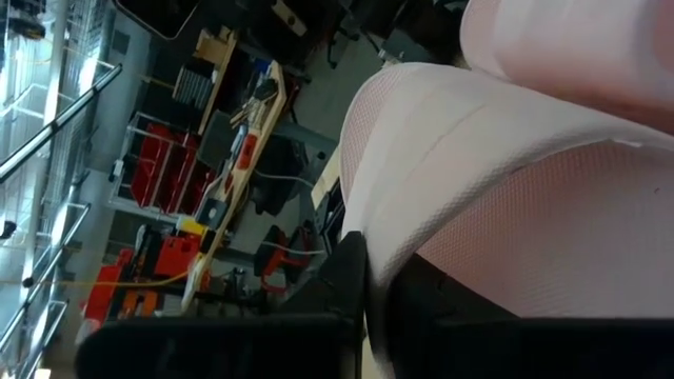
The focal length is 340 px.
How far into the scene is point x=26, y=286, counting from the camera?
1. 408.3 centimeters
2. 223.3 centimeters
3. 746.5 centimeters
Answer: 1
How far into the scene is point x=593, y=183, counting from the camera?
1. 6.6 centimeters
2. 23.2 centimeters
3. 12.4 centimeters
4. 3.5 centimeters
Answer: 3
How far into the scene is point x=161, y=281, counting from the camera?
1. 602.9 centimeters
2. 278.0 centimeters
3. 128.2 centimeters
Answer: 2
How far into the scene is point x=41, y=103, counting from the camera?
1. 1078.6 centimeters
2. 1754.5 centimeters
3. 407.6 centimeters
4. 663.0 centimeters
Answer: 3
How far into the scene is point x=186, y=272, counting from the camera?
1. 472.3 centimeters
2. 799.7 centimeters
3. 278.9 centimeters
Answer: 3
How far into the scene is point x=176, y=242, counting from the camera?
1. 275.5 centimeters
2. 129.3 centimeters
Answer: 1
